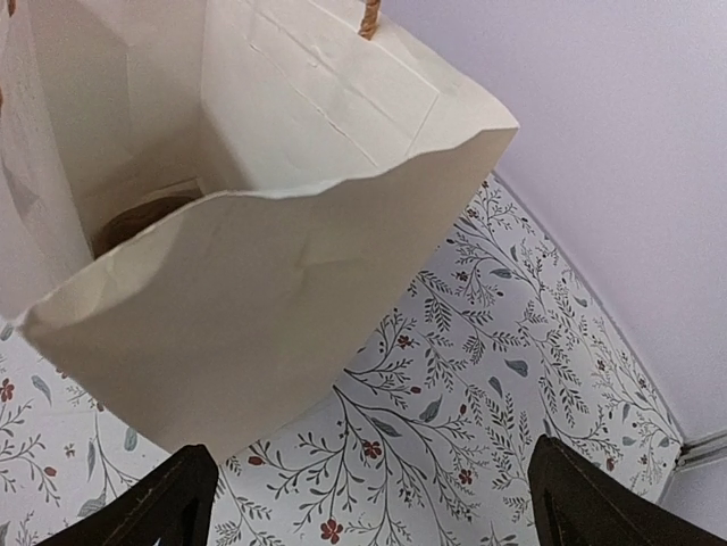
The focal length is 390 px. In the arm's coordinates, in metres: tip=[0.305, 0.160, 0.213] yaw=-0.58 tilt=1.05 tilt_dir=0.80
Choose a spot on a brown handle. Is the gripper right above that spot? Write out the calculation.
Brown handle: at (369, 23)
Going straight down, the gripper lands at: (286, 484)
Offset right in the image ~ -0.016 m (measured parallel to the ground, though from here the point appears right of the landing spot)
Offset up in the image ~ 0.121 m
Image right, in the arm's axes = (cos(yaw), sin(yaw)) = (cos(-0.58), sin(-0.58)) = (0.836, -0.548)
Image up, in the arm's axes = (-sin(yaw), cos(yaw)) = (0.548, 0.836)
Move = offset right * image right + offset up * image up = -0.016 * (0.836, -0.548) + 0.121 * (0.548, 0.836) = (0.053, 0.110) m
Target = tip + move = (0.305, 0.160) + (0.053, 0.110) = (0.358, 0.270) m
Distance to move = sqrt(0.053**2 + 0.110**2) = 0.122 m
Lined up (within 0.02 m)? 0.122 >= 0.02, so no
